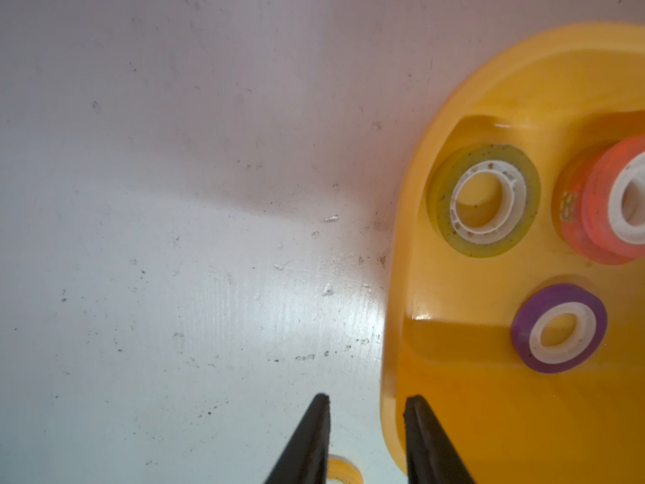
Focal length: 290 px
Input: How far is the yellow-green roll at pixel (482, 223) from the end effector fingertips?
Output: 10.2 centimetres.
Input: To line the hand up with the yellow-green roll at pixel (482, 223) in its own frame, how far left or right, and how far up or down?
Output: 6.0 centimetres right / 3.4 centimetres up.
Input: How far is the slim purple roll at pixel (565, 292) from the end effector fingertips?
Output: 13.4 centimetres.
